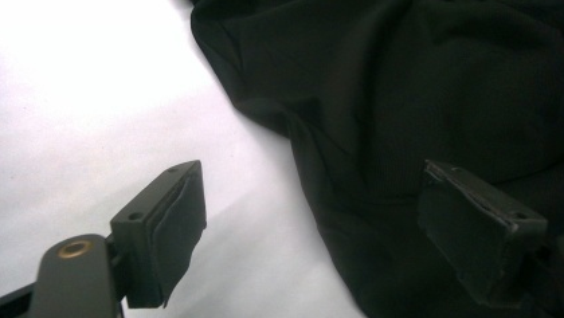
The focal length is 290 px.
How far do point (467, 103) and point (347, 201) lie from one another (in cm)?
10.6

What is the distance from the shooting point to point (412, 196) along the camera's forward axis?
0.129 m

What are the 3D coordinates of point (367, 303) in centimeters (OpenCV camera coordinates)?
(3.0, 5.0, 10.0)

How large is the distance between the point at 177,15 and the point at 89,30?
2.06 inches

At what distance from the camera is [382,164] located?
5.44 inches

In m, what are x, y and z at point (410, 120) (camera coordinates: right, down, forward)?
(0.070, -0.021, 0.158)

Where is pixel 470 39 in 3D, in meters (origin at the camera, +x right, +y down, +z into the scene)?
(0.122, -0.077, 0.187)

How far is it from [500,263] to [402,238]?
0.055m

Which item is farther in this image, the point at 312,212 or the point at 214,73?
the point at 214,73

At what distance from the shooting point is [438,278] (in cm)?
10.8

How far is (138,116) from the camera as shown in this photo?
0.146m

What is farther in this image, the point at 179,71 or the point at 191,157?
the point at 179,71

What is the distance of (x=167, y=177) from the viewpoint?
0.083m

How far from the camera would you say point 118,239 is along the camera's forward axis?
0.202ft

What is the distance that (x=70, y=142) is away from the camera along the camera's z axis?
133mm

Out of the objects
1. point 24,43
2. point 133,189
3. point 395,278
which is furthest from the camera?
point 24,43

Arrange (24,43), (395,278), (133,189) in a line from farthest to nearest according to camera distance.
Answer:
(24,43)
(133,189)
(395,278)

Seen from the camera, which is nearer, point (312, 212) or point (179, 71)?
point (312, 212)

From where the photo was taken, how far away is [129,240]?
0.202ft

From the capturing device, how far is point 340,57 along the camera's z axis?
0.564ft

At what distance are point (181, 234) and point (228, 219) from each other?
1.91 inches

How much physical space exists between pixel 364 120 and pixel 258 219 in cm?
7.6
